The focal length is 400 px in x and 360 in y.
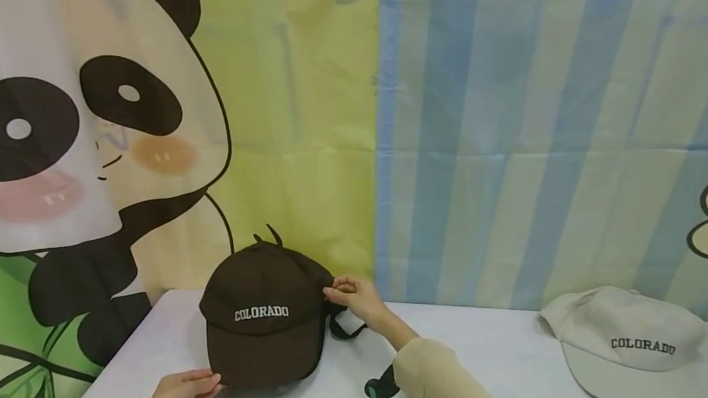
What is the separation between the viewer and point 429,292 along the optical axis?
72.1cm

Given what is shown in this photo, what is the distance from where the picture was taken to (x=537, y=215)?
0.644 meters

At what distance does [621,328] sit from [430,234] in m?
0.319

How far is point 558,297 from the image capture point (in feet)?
2.265

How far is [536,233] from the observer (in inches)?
25.96

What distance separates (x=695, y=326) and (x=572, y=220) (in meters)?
0.238

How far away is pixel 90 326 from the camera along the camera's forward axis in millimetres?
602

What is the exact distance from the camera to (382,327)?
1.749 feet

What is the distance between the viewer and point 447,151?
0.593 m

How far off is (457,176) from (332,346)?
1.174 ft

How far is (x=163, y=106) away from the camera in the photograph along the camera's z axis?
23.93 inches

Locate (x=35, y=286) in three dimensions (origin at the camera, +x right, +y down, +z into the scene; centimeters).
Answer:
(-43.7, 13.3, 53.2)

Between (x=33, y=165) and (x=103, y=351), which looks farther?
(x=103, y=351)

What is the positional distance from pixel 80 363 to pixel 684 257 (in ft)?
3.160

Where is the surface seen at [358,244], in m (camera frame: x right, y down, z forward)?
(0.008, 0.089, 0.694)

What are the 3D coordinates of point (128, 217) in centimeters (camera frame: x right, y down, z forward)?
(-37.5, 3.5, 66.0)

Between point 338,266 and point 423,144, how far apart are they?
0.935ft

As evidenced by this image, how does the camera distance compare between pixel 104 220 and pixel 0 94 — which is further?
pixel 104 220

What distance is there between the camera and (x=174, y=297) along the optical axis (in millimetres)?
749

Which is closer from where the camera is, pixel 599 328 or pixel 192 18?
pixel 192 18

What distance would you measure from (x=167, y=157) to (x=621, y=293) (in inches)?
30.41
